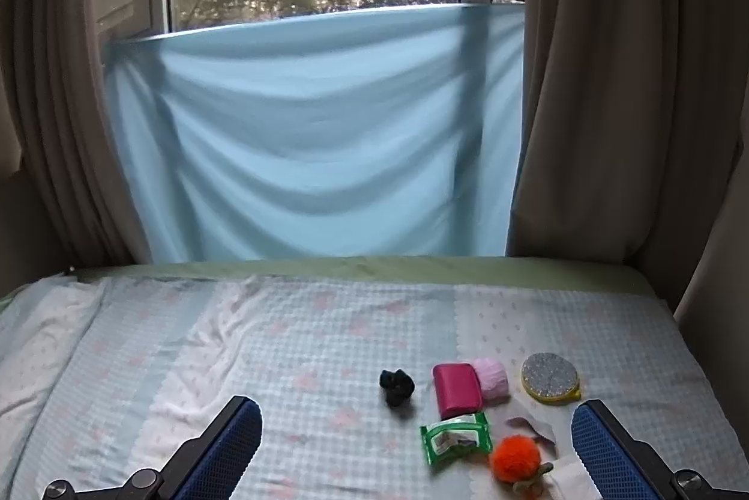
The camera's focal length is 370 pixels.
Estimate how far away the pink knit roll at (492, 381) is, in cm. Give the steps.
True size: about 7.7 cm
Edges: (484, 358), (499, 399)
Apparent size = sqrt((499 - 484)^2 + (399 - 358)^2) = 44 px
Depth = focal length * true size / apparent size = 370 * 7.7 / 44 = 64.8 cm
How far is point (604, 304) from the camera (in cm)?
79.4
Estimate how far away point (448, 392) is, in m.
0.588
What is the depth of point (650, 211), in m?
0.800
